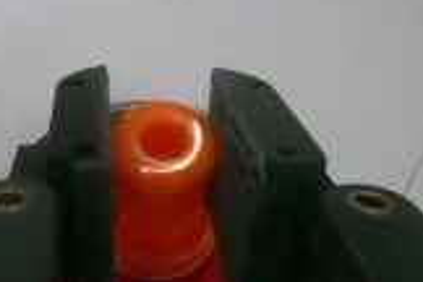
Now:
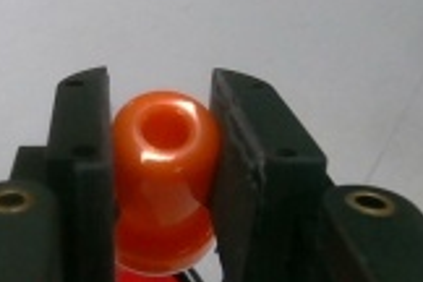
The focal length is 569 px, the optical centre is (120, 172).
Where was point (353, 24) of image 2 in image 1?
out of view
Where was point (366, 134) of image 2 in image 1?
out of view
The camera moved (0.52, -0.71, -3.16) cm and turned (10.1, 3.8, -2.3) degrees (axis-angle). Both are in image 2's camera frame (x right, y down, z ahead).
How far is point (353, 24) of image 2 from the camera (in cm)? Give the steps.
Same point in image 1: out of view, so can't triangulate
Depth ≈ 28.0 cm
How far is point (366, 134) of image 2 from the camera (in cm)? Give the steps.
Same point in image 1: out of view, so can't triangulate
Depth ≈ 22.9 cm
